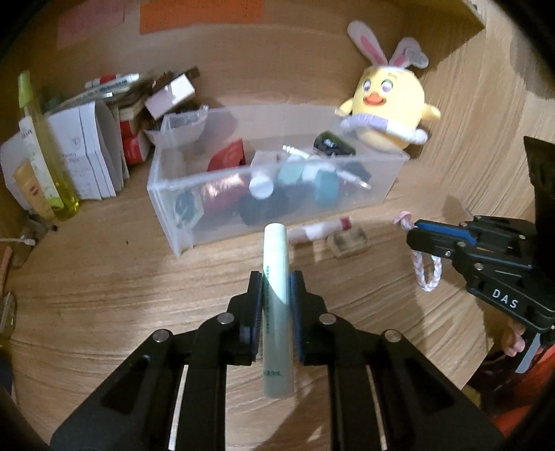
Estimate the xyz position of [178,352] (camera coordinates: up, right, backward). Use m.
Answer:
(-0.048, -0.037, -0.063)

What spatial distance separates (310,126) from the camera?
310mm

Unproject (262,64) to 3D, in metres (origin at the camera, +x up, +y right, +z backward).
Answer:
(0.289, -0.027, -0.304)

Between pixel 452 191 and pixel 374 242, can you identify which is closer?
pixel 374 242

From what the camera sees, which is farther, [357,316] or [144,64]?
[144,64]

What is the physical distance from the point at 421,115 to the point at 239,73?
0.336 metres

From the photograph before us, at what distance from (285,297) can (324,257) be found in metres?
0.093

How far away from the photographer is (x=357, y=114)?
1.072ft

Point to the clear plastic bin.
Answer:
(166,207)

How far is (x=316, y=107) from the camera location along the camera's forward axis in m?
0.288

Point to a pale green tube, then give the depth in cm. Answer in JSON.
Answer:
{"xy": [275, 277], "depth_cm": 11.9}

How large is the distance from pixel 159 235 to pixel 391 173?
0.856 feet

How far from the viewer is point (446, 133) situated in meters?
0.288

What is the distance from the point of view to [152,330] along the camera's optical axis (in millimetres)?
129

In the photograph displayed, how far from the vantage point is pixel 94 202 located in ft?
0.709

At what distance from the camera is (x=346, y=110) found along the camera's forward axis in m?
0.397

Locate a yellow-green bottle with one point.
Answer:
(48, 152)

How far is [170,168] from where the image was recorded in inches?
7.79

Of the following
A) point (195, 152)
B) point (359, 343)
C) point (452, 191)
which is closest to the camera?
point (359, 343)

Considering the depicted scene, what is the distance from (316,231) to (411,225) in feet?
0.288

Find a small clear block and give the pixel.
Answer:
(347,240)
